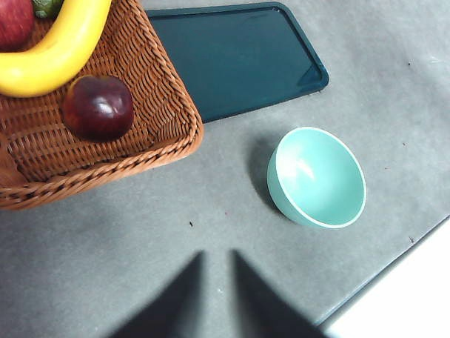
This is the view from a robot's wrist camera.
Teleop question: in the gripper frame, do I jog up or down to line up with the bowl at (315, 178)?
down
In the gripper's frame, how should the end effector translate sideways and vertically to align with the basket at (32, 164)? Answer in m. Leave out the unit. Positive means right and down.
(-0.168, +0.024)
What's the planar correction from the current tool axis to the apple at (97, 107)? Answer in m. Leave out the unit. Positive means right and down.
(-0.103, -0.027)
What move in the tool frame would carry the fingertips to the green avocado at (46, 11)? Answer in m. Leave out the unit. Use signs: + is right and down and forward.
(-0.172, -0.109, +0.266)
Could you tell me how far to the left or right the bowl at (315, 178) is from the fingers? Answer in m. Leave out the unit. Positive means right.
+0.126
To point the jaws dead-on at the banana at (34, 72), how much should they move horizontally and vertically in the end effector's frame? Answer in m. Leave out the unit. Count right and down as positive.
(-0.161, -0.054)
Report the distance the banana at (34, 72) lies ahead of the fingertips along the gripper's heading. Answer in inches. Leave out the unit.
7.9
